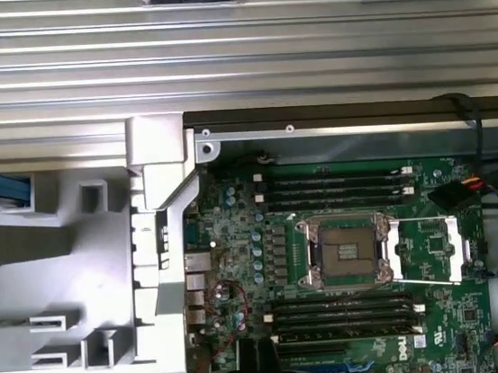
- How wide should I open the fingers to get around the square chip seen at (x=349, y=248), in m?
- The square chip seen at (x=349, y=248): about 0.055 m.
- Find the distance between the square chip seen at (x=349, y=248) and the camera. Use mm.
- The square chip seen at (x=349, y=248) sits about 358 mm away.
